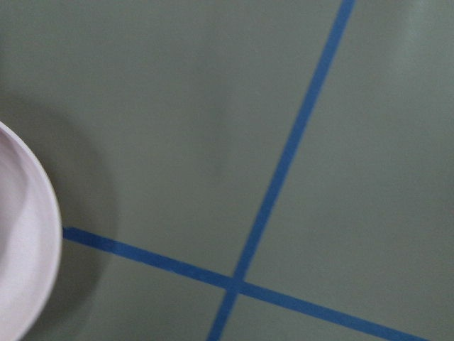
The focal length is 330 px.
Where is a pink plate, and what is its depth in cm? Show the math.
Position in the image: (30, 223)
Edge pixels: (30, 150), (30, 326)
Size in the image = 326 - 150 = 176 px
Real size: about 12.1 cm
Distance = focal length * real size / size in the image = 330 * 12.1 / 176 = 22.7 cm
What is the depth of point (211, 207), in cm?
25.2
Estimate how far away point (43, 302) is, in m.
0.228
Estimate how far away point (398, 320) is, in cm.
26.9
